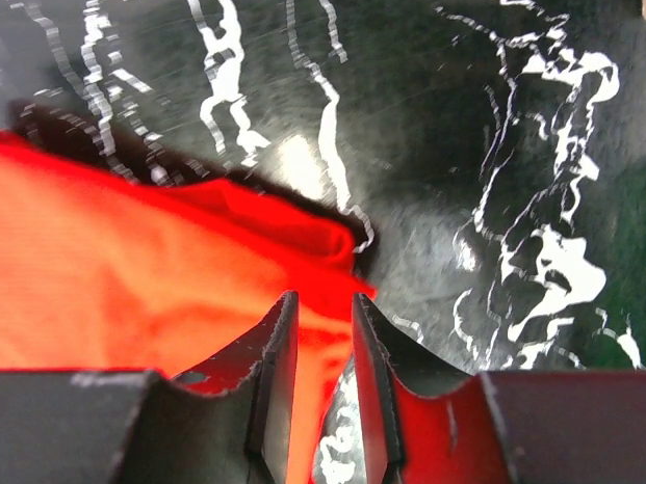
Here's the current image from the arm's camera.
the point at x=516, y=153 or the point at x=94, y=90 nearer camera = the point at x=516, y=153
the point at x=162, y=160 distance from viewpoint = 203mm
range delta the point at x=69, y=122 minus the point at x=269, y=474 = 129mm
viewer distance to the point at x=541, y=175 = 155mm
